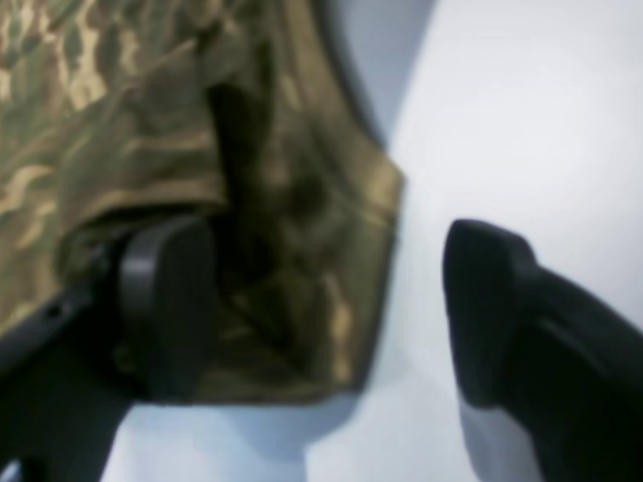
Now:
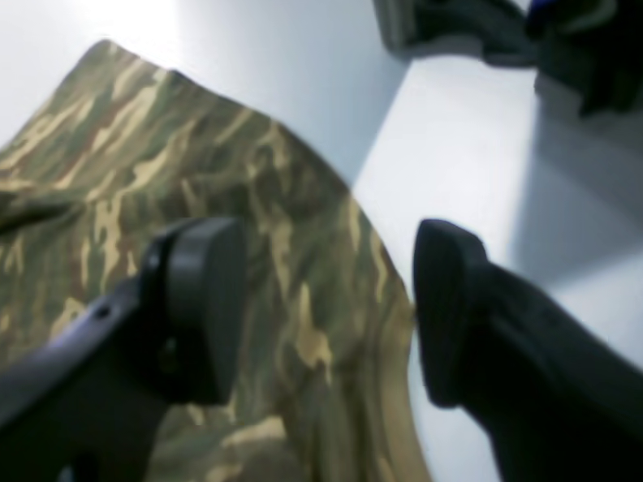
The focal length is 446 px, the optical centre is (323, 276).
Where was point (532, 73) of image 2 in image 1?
out of view
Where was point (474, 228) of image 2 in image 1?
[629, 228]
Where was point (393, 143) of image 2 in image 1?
[433, 83]
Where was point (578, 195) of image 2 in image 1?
out of view
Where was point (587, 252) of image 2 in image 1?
out of view
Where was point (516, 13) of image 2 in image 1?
out of view
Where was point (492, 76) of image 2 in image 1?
out of view
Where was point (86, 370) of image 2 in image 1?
on the gripper
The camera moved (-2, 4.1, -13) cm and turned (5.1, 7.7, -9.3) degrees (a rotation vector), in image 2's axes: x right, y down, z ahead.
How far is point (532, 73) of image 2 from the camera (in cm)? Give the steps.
Same point in image 1: out of view, so can't triangulate
Estimated depth ≈ 30.7 cm
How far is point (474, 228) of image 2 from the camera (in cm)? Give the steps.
Same point in image 1: (629, 228)
Lens distortion: small
With the camera's turn undone = (629, 228) rotated by (-5.1, -7.7, 9.3) degrees = (548, 311)
Parallax in y = 311 − 228 = 83 px
Pixels from centre = 311 − 276 = 35 px
Depth = (focal length × move down − pixels from centre × move ahead) / parallax = (446 × 4.1 − 35 × (-13)) / 83 = (1828.6 − (-455)) / 83 = 2283.6 / 83 = 27.5 cm
